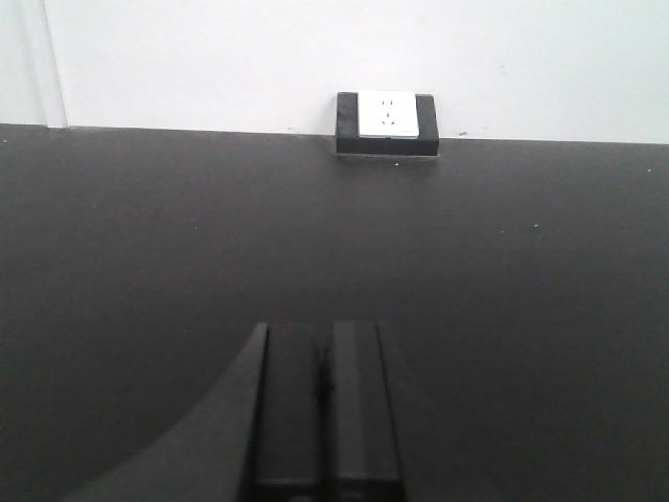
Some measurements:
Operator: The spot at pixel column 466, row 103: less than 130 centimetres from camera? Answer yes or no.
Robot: Yes.
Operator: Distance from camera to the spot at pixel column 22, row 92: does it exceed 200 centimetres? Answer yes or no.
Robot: No.
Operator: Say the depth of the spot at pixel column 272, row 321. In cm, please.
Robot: Approximately 38.5 centimetres.
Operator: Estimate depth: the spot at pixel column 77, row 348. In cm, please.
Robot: Approximately 35.2 centimetres.
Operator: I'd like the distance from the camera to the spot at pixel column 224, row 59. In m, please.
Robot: Approximately 0.764 metres.
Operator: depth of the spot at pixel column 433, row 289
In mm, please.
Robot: Approximately 430 millimetres.
